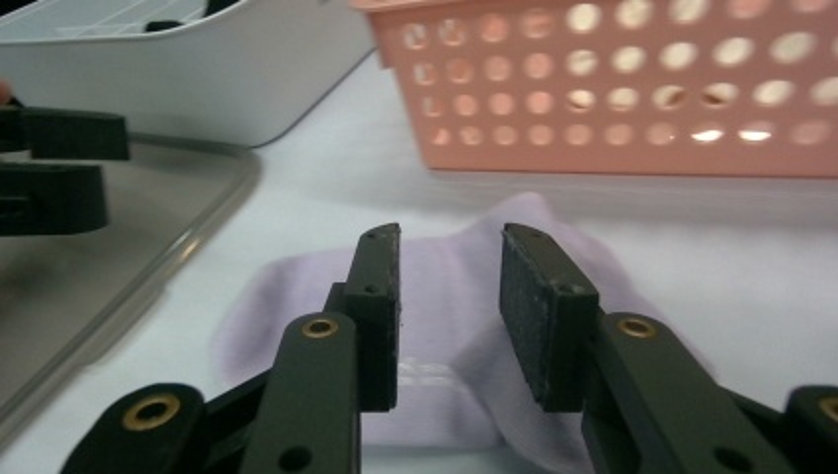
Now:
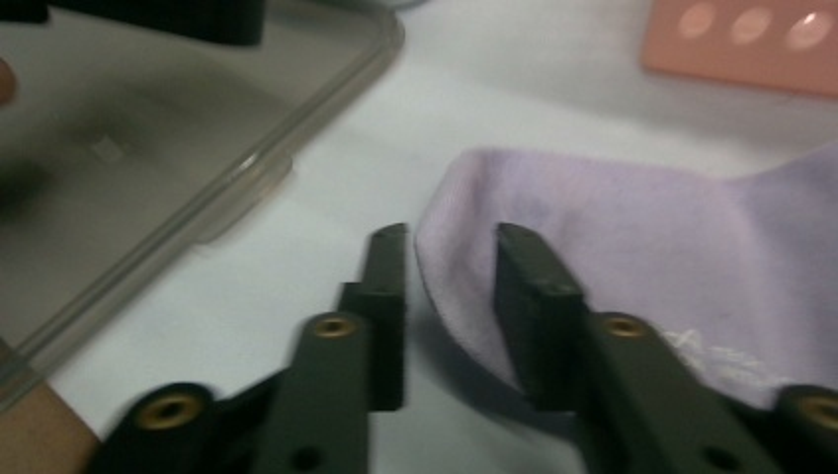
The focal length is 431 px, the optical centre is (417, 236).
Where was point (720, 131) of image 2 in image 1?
[473, 208]
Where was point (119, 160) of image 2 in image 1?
[28, 308]
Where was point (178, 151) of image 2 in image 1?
[77, 291]
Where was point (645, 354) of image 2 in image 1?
on the gripper
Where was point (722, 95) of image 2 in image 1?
[478, 180]
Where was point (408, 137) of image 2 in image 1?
[255, 250]
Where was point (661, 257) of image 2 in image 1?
[412, 313]
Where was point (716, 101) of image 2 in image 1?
[474, 185]
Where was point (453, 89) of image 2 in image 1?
[293, 206]
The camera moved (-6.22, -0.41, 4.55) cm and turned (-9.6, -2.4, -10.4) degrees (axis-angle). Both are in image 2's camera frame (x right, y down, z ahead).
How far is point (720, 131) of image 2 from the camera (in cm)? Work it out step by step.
Same point in image 1: (473, 208)
Lens distortion: small
Without the rotation = (473, 208) rotated by (9.6, 2.4, 10.4) degrees = (504, 147)
Parallax in x = 504 - 720 = -216 px
Pixels from centre = 504 - 417 = 87 px
Depth = (focal length * move right - pixels from centre * move ahead) / parallax = (431 * (-6.22) - 87 * 4.55) / (-216) = (-2680.82 - 395.85) / (-216) = -3076.67 / (-216) = 14.2 cm
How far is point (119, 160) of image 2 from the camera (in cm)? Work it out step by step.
Same point in image 1: (28, 308)
Lens distortion: small
Without the rotation = (28, 308) rotated by (9.6, 2.4, 10.4) degrees = (60, 167)
Parallax in x = 60 - 119 = -59 px
Pixels from centre = 60 - 417 = -357 px
Depth = (focal length * move right - pixels from centre * move ahead) / parallax = (431 * (-6.22) - (-357) * 4.55) / (-59) = (-2680.82 - (-1624.35)) / (-59) = -1056.47 / (-59) = 17.9 cm
